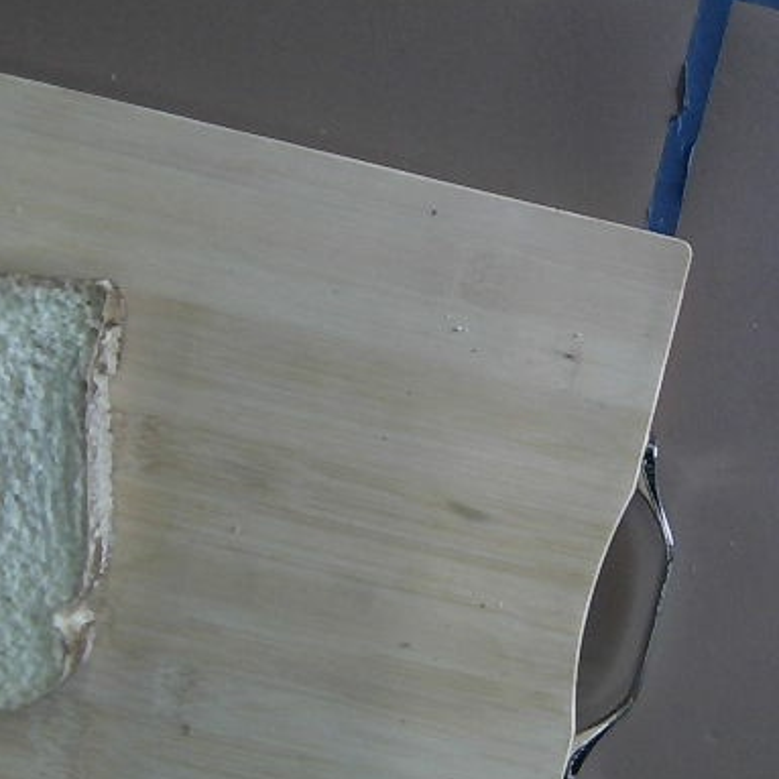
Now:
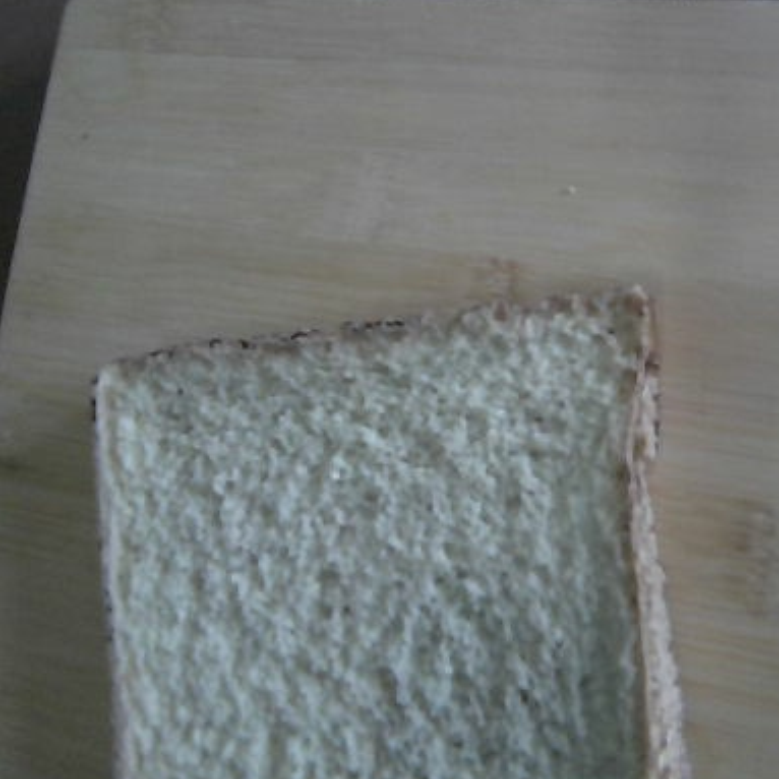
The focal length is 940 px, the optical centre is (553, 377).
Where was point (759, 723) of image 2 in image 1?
[111, 524]
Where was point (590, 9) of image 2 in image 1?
[36, 89]
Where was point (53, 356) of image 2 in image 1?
out of view
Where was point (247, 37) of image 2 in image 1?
out of view
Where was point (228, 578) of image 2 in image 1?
out of view
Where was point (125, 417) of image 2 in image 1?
out of view
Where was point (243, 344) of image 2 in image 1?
out of view
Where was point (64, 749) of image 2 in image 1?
out of view
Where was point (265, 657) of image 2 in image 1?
out of view
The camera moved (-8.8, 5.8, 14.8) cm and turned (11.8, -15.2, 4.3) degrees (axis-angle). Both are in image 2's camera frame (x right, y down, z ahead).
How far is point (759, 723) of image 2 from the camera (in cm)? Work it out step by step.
Match in image 1: (111, 524)
Lens distortion: small
Corrected for the turn = (111, 524) rotated by (-11.8, 15.2, -4.3) degrees = (391, 735)
Disparity in x = 391 - 759 = -368 px
Pixels from centre = 391 - 553 = -162 px
Depth = (focal length * move right - pixels from centre * move ahead) / disparity = (940 * (-8.8) - (-162) * 14.8) / (-368) = (-8272 - (-2397.6)) / (-368) = -5874.4 / (-368) = 16.0 cm
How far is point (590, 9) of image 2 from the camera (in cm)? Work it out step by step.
Match in image 1: (36, 89)
Lens distortion: small
Corrected for the turn = (36, 89) rotated by (-11.8, 15.2, -4.3) degrees = (327, 335)
Disparity in y = 335 - 9 = 326 px
Pixels from centre = 335 - 377 = -42 px
Depth = (focal length * move down - pixels from centre * move ahead) / disparity = (940 * 5.8 - (-42) * 14.8) / 326 = (5452 - (-621.6)) / 326 = 6073.6 / 326 = 18.6 cm
